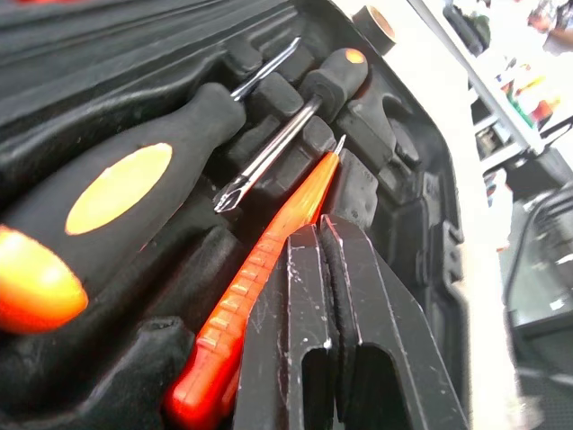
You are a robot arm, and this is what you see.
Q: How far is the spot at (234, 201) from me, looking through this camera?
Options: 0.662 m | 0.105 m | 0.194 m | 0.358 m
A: 0.105 m
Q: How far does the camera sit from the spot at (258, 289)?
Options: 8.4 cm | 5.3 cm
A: 8.4 cm
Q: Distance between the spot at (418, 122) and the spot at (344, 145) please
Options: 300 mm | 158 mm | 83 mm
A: 83 mm
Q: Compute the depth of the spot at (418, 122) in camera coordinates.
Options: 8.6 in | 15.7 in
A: 8.6 in
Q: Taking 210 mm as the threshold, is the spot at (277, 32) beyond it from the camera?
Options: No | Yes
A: No
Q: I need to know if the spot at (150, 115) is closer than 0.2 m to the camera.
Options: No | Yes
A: Yes
